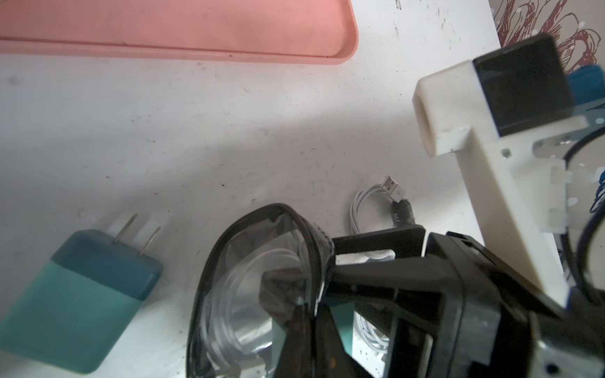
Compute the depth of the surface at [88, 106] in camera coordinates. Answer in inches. ~5.2 in
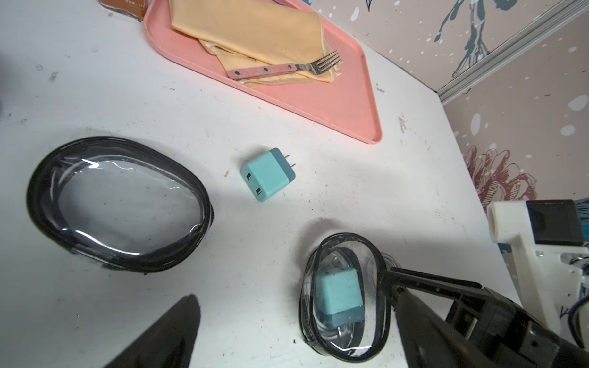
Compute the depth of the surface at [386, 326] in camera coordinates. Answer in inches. ~8.0 in
